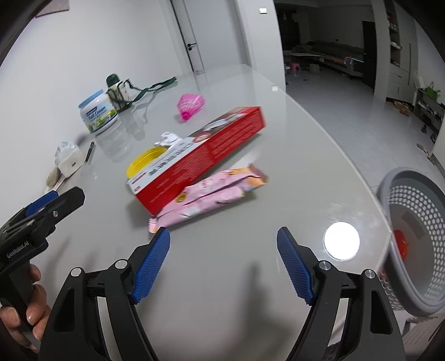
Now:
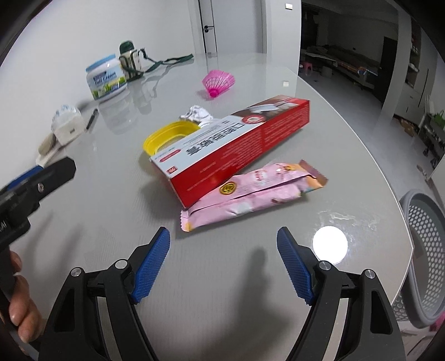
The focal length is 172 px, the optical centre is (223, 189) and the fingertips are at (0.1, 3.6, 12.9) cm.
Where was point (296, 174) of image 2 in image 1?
[237, 177]
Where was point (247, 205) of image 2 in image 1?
[196, 208]
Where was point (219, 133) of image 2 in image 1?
[173, 154]
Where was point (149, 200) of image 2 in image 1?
[132, 213]
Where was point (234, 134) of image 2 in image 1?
[182, 154]
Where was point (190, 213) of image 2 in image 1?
[157, 219]
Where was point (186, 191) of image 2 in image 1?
[150, 203]
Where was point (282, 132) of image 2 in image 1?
[232, 142]
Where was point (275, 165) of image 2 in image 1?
[221, 172]
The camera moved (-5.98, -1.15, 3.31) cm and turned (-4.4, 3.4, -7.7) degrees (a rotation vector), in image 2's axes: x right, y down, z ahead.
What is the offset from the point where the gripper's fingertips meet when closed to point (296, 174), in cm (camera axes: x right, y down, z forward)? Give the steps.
Match in image 1: (237, 177)
Lens distortion: too large to triangulate
Depth ≈ 14.5 cm
Right of the camera ≈ 6.6 cm
Down from the camera ≈ -1.4 cm
Offset = (right, down, depth) − fingertips = (6.6, -1.4, 14.5) − (0.1, 3.6, 12.9) = (6.5, -5.0, 1.6) cm
Is that point where the fingertips would close? no
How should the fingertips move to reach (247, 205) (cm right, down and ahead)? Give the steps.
Match in image 1: (196, 208)
Lens distortion: small
With the camera's turn undone = (196, 208) rotated by (4.4, -3.4, 7.7) degrees = (184, 190)
Disparity in x = 184 − 247 = -63 px
Pixels from centre = 184 − 223 = -39 px
Depth = (focal length × move right − pixels from centre × move ahead) ÷ disparity = (172 × (-5.98) − (-39) × 3.31) ÷ (-63) = (-1028.56 − (-129.09)) ÷ (-63) = -899.47 ÷ (-63) = 14.3 cm
Right of the camera = (x − centre x) × depth ÷ focal length = (247 − 223) × 14.3 ÷ 172 = 2.0 cm
Down from the camera = (y − centre y) × depth ÷ focal length = (205 − 189) × 14.3 ÷ 172 = 1.3 cm
Offset = (right, down, depth) − fingertips = (2.0, 1.3, 14.3) − (0.1, 3.6, 12.9) = (1.9, -2.3, 1.4) cm
Is that point where the fingertips would close? no
